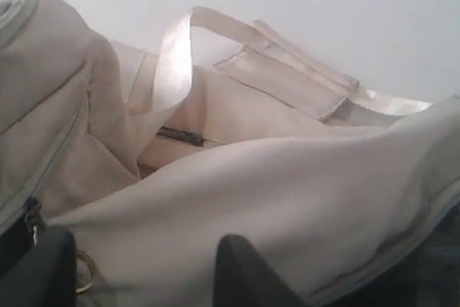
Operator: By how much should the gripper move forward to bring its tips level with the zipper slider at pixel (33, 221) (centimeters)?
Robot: 17.2
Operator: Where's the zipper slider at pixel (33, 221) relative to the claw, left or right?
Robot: left
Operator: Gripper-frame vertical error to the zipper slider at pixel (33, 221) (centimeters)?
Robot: down: 8.7
